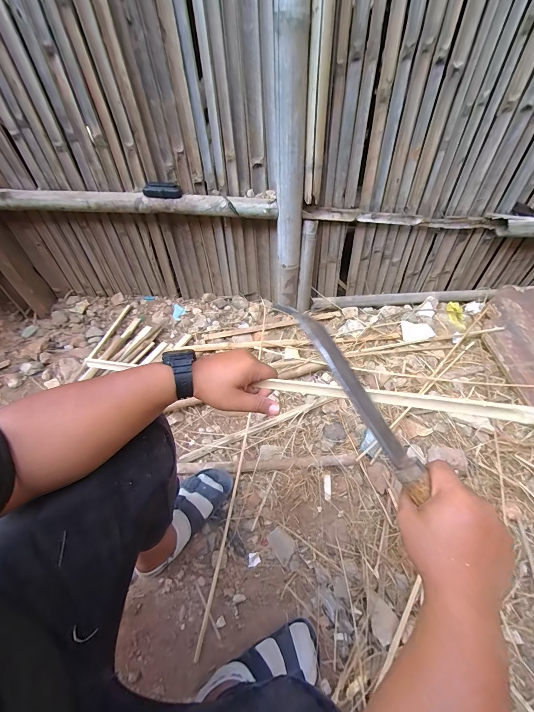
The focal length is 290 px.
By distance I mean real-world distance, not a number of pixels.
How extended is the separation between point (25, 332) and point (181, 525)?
948 millimetres

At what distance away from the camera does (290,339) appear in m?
1.07

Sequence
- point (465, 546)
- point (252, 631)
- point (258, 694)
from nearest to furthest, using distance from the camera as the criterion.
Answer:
point (465, 546) < point (258, 694) < point (252, 631)

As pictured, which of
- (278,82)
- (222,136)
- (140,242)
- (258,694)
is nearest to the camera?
(258,694)

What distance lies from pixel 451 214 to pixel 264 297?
694mm

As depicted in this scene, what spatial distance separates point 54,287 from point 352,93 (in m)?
1.16

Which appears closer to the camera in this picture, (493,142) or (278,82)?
(278,82)

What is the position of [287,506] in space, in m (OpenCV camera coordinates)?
(0.052, 0.383, 0.738)

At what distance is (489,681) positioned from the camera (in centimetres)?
19.9

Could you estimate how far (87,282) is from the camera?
1.09 meters

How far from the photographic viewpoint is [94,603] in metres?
0.35

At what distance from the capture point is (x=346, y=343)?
104.4cm

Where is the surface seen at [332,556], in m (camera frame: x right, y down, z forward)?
(0.153, 0.468, 0.679)

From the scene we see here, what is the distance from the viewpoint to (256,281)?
113.7 cm

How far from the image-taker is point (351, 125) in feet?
2.53

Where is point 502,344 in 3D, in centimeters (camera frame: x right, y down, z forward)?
(80.7, -3.9, 99.5)

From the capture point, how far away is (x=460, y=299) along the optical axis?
3.875ft

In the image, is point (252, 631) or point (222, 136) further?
point (222, 136)

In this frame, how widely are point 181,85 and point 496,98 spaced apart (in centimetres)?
80.2

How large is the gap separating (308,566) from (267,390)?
0.51 metres

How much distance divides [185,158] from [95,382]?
0.76m

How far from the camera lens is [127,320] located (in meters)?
1.10

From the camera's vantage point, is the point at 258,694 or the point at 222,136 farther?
the point at 222,136
